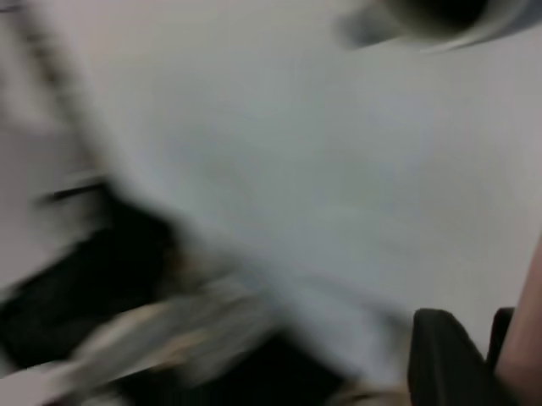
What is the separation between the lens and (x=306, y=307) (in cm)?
55.6

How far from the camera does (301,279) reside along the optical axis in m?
0.538

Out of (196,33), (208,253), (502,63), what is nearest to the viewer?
(502,63)

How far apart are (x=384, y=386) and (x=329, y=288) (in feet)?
0.372

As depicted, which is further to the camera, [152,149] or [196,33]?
[152,149]

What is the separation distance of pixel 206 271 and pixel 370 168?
0.373m

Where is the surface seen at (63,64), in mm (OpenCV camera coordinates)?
(-290, -204, 740)

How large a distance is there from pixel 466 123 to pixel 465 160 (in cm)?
2.5

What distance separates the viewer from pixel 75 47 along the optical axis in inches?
26.62

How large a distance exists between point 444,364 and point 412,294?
1.121ft

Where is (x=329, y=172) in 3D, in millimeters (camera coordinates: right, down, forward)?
(52, -30, 430)

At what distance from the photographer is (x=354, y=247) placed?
0.452 m

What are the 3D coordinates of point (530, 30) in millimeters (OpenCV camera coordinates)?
(135, -91, 266)

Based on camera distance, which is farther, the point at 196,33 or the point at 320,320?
the point at 320,320

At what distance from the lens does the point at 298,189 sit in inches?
18.56

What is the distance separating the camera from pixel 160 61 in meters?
0.536

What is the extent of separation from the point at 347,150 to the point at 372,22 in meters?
0.102

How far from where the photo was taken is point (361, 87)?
1.188 ft

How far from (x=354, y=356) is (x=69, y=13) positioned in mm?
527

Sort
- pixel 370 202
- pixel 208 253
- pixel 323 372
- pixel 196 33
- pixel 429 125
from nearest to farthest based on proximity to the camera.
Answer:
pixel 429 125 < pixel 370 202 < pixel 196 33 < pixel 323 372 < pixel 208 253

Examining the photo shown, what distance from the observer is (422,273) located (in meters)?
0.408

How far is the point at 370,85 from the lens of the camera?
1.166ft
